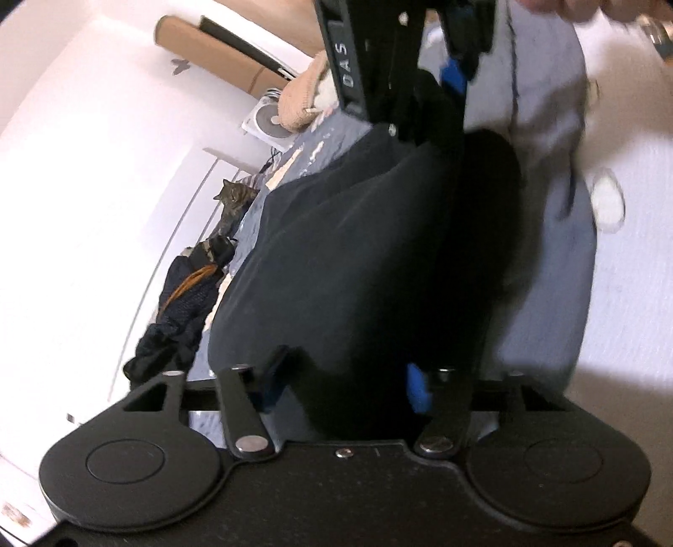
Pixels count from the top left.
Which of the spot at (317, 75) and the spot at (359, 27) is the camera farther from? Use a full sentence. Of the spot at (317, 75) and the spot at (359, 27), the one sitting further away is the spot at (317, 75).
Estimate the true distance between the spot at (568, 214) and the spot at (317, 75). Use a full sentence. Between the spot at (568, 214) and the spot at (317, 75), the distance is 1580 mm.
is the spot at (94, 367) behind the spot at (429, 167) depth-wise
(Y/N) Y.
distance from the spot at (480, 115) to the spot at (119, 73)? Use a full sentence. As the crow flies, the spot at (480, 115) to the spot at (119, 73) is 2462 mm.
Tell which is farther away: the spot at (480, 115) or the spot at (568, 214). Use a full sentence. Of the spot at (480, 115) and the spot at (568, 214), the one with the larger depth is the spot at (480, 115).
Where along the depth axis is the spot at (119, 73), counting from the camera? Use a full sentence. The photo places the spot at (119, 73) at a depth of 1417 mm.
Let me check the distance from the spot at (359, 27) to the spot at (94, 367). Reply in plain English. Straight-line distance, the spot at (359, 27) to the spot at (94, 367): 2178 mm.
